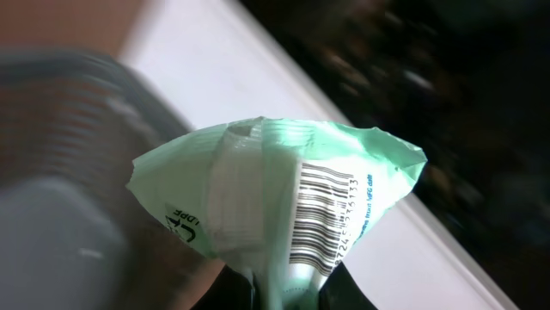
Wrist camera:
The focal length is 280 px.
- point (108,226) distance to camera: 49.2 cm
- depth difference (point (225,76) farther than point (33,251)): 19.7 cm
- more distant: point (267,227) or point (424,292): point (424,292)
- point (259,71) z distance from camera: 56.8 cm
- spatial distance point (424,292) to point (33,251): 70.5 cm
